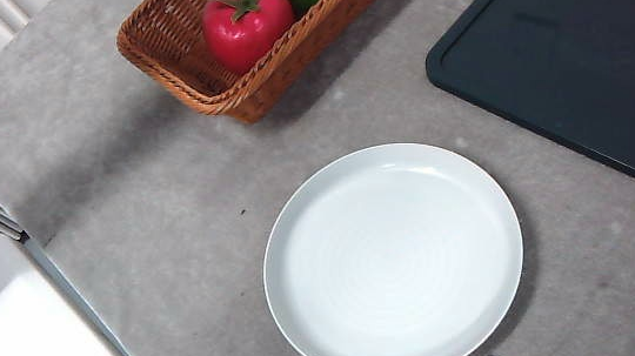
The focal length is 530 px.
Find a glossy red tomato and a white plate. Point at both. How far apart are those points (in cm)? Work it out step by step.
Glossy red tomato: pixel (246, 27), depth: about 46.0 cm
White plate: pixel (392, 262), depth: about 39.1 cm
Difference across the image: about 23.2 cm
Depth difference = 46.0 - 39.1 = 6.9 cm
Distance = sqrt(difference across the image^2 + depth difference^2) = sqrt(23.2^2 + 6.9^2) = 24.2 cm
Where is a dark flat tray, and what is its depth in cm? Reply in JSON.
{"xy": [556, 62], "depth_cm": 41.0}
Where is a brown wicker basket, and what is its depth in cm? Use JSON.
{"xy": [187, 66], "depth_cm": 55.8}
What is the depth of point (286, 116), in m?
0.490
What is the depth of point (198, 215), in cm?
47.9
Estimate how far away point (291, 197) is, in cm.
45.1
